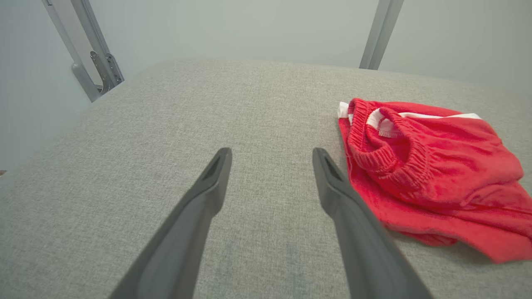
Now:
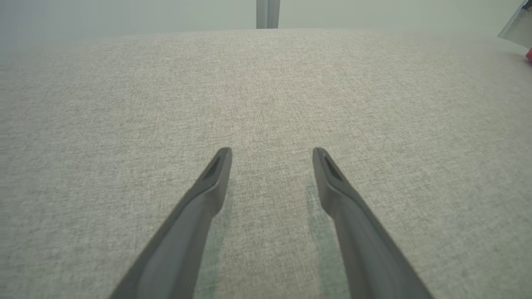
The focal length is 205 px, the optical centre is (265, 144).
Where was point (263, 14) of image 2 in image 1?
[368, 57]
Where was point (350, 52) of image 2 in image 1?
[453, 100]
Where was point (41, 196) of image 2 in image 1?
[277, 139]
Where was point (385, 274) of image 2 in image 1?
on the gripper
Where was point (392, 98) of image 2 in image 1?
hidden
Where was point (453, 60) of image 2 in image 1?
out of view
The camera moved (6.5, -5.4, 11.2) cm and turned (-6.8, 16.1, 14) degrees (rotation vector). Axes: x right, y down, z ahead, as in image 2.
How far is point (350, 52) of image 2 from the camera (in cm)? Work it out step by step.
Same point in image 1: (453, 100)
Lens distortion: too large to triangulate
Depth ≈ 22.9 cm
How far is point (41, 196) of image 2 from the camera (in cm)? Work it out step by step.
Same point in image 1: (277, 139)
Lens distortion: too large to triangulate
Depth ≈ 10.1 cm
